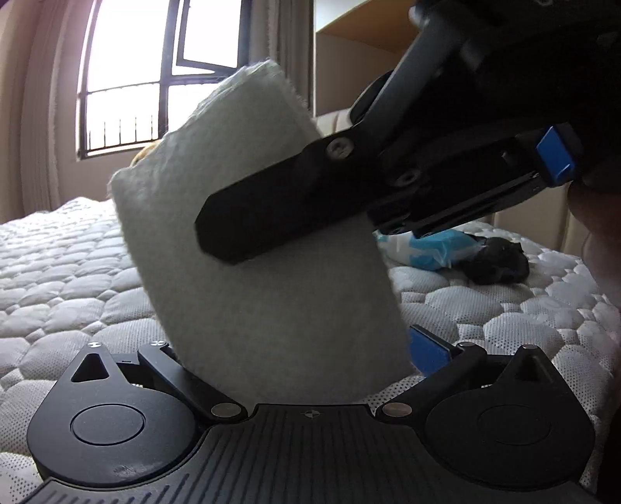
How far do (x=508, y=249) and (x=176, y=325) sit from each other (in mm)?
359

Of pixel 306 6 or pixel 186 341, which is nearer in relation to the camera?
pixel 186 341

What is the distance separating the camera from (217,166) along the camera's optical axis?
6.8cm

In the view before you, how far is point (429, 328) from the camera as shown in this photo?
205mm

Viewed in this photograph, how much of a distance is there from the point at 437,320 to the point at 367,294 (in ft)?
0.576

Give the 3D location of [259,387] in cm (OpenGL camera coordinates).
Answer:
(-1.4, -3.6, -7.4)

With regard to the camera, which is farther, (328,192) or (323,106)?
(323,106)

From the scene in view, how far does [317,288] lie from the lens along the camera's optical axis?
6.9cm

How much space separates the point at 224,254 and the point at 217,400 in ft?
0.122

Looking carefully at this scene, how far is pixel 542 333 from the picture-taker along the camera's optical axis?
17.5 centimetres

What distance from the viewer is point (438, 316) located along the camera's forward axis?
0.724ft

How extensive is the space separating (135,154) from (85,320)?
77.76 inches

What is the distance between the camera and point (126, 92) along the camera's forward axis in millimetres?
1574

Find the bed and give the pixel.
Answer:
[70,271]

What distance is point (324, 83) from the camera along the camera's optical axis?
4.426ft

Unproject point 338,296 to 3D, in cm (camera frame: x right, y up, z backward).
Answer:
(0.6, -1.0, -6.9)

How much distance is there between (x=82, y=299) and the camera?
23.9 centimetres

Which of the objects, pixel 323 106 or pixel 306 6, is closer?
pixel 323 106
